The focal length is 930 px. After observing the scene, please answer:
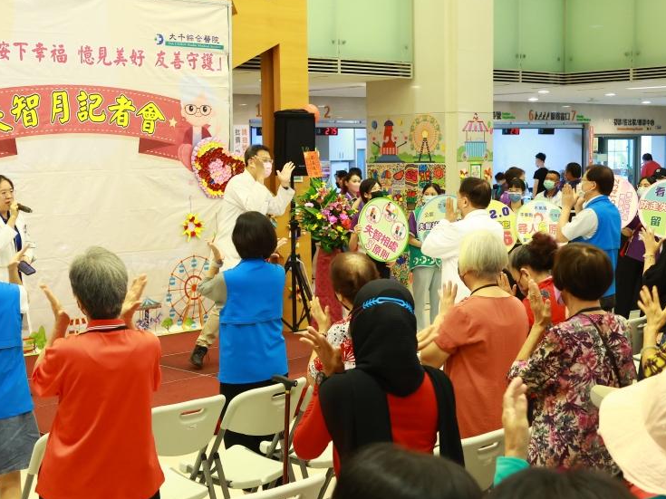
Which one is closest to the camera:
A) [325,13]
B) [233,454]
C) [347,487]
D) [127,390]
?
[347,487]

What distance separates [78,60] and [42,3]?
1.70 feet

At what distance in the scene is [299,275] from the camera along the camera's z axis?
27.1 ft

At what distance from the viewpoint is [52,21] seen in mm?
7402

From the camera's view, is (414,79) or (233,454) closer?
(233,454)

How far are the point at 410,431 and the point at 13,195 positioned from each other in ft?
15.8

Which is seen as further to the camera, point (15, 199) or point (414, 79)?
point (414, 79)

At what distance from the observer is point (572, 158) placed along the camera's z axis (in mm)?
20924

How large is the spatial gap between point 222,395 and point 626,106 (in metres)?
18.8

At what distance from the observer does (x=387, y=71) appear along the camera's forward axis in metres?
11.7

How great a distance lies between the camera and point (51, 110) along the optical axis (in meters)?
7.46

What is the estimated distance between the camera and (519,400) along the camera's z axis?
211 cm

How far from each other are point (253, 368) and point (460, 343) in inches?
52.7

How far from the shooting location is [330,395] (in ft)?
8.34

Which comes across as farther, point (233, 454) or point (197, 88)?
point (197, 88)

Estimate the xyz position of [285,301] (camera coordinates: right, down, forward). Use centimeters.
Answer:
(-45, 50, 894)

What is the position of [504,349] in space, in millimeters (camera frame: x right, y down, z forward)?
(634, 369, 3465)

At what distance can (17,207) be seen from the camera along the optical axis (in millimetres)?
6224

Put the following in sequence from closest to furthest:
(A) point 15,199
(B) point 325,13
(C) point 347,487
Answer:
(C) point 347,487, (A) point 15,199, (B) point 325,13

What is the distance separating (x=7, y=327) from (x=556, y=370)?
221 centimetres

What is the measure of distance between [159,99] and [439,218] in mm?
2665

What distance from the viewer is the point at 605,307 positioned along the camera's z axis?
19.8ft

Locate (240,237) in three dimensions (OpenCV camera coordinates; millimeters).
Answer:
(-424, -54, 4274)
